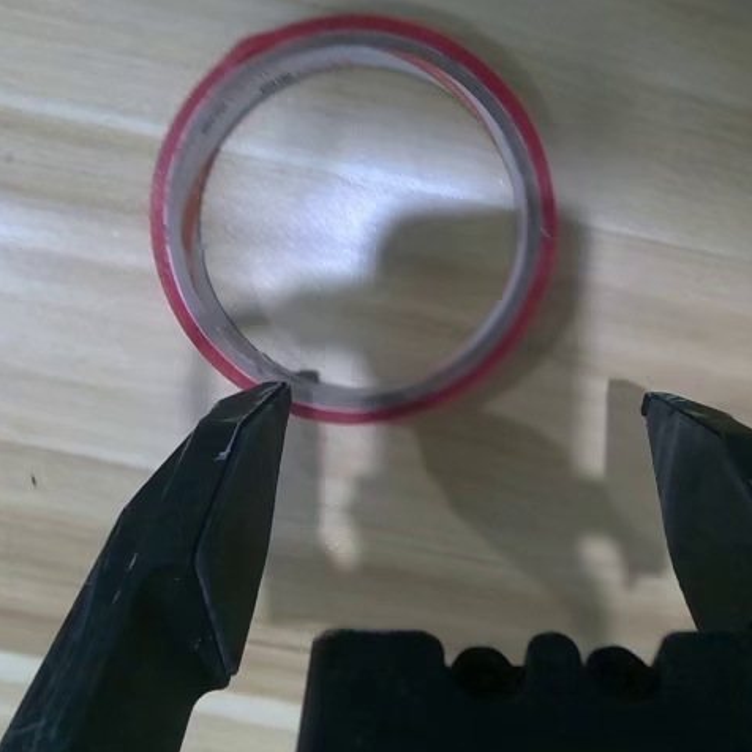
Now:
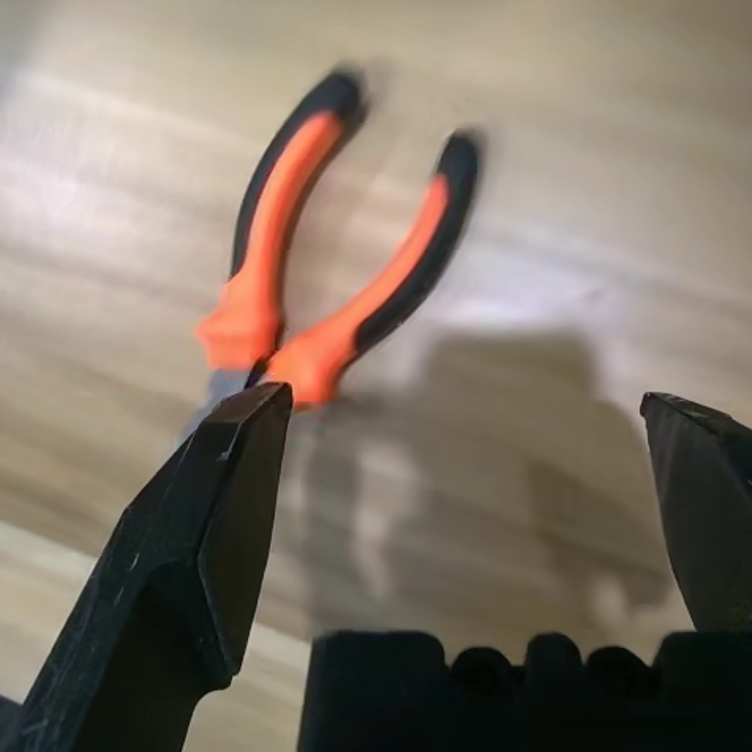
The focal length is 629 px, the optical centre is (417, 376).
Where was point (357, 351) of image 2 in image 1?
out of view
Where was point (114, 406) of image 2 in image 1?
out of view
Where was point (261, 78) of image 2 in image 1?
out of view
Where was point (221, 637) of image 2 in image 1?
on the gripper
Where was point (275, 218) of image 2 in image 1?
out of view
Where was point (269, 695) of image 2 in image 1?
out of view
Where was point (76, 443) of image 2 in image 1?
out of view
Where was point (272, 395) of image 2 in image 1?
on the gripper
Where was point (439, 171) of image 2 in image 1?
out of view
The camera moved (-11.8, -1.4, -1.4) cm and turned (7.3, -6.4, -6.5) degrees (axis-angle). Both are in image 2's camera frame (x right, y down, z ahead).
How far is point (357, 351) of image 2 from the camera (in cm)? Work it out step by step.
Match in image 1: out of view, so can't triangulate
Depth ~ 18.1 cm
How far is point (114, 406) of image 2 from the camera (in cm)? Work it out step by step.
Match in image 1: out of view, so can't triangulate
Depth ~ 19.4 cm
